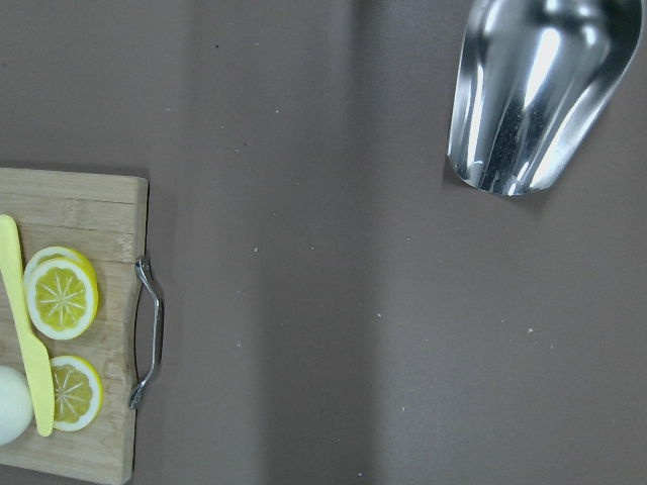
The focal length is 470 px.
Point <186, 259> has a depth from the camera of 36.2 cm.
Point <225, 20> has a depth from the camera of 34.9 cm.
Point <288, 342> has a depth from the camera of 35.3 cm.
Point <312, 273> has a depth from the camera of 34.7 cm.
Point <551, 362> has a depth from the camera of 32.3 cm.
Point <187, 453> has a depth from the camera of 37.0 cm.
